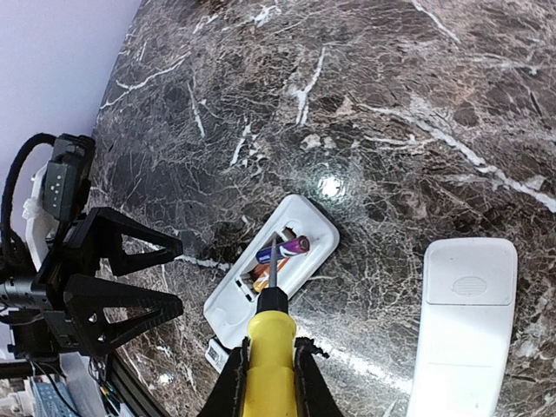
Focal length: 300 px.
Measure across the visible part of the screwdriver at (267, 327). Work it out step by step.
Physical size ≈ 1.7 cm
Endpoints: (248, 327), (295, 327)
Size in pixels = 295 − 248 = 47 px
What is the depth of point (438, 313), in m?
0.14
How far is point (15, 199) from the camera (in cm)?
43.7
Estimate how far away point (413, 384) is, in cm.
13.7
